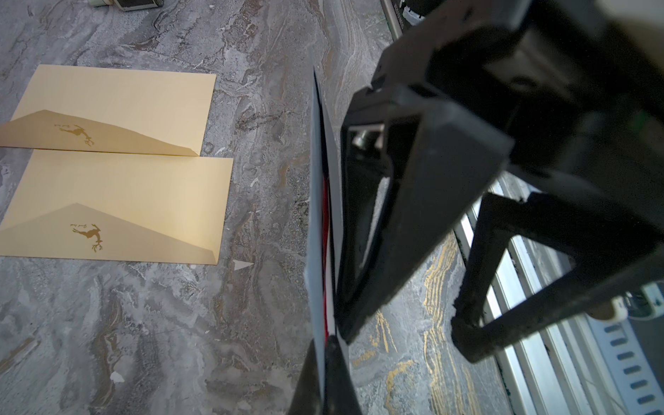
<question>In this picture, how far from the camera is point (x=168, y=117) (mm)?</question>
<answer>275 mm.</answer>
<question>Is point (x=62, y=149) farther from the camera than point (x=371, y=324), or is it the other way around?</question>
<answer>Point (x=62, y=149).</answer>
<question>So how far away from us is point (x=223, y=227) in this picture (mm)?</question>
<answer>239 mm.</answer>
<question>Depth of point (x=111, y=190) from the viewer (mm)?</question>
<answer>245 mm.</answer>
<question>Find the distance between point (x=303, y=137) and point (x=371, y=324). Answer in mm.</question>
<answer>198 mm.</answer>
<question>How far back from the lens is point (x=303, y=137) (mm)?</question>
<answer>275 mm.</answer>
